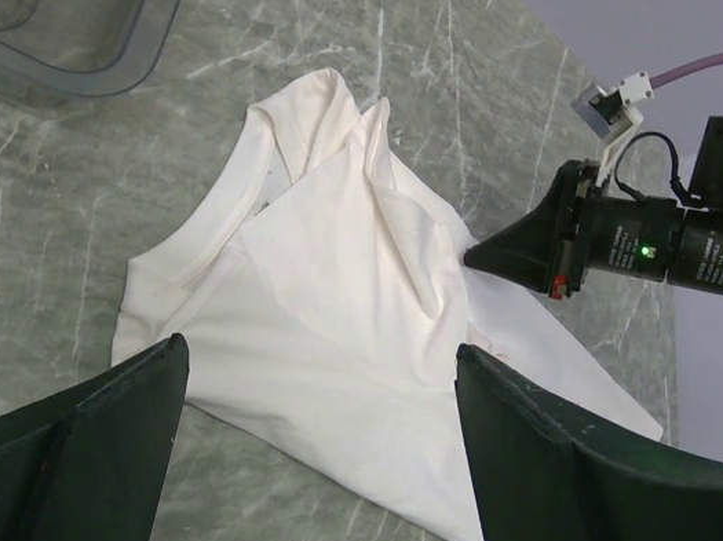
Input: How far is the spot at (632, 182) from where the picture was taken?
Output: 0.82 m
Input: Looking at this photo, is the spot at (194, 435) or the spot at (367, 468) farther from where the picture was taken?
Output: the spot at (367, 468)
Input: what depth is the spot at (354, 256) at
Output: 0.42 m
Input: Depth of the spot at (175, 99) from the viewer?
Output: 0.36 m
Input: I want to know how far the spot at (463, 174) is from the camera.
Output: 0.55 m
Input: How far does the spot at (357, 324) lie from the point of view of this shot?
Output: 0.41 m
